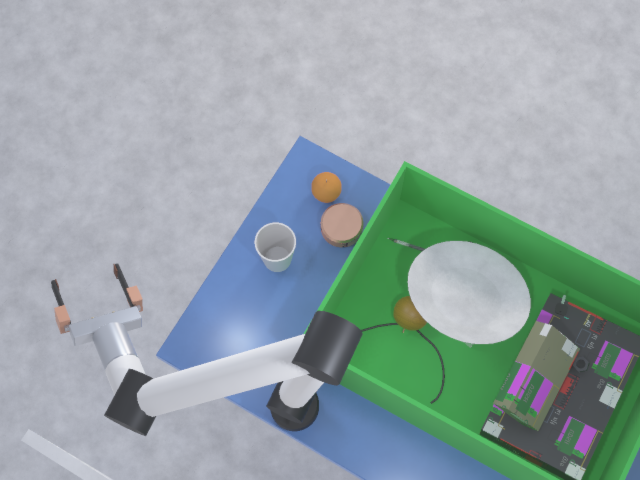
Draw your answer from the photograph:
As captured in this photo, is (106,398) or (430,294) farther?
(106,398)

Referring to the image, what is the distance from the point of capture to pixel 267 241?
79.94 inches

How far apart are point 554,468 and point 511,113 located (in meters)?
1.422

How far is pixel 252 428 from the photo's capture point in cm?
273.6

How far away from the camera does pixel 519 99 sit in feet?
10.031

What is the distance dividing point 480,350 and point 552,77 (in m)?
1.345

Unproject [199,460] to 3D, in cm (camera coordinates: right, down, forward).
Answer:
(-31.6, 57.7, 270.9)

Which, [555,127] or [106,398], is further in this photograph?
[555,127]

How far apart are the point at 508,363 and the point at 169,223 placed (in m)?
1.259

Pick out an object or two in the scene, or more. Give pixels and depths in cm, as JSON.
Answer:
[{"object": "can", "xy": [341, 225], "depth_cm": 204.8}]

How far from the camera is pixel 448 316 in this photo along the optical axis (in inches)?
73.91

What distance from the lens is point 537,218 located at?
293.3cm

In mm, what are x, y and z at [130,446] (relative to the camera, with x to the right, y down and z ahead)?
(-498, 543, 2721)

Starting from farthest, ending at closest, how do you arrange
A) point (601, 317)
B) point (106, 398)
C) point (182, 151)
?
point (182, 151), point (106, 398), point (601, 317)

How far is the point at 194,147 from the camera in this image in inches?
118.36

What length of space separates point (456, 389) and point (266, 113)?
4.344 feet

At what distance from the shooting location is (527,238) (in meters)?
1.942

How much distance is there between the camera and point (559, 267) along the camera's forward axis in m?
1.982
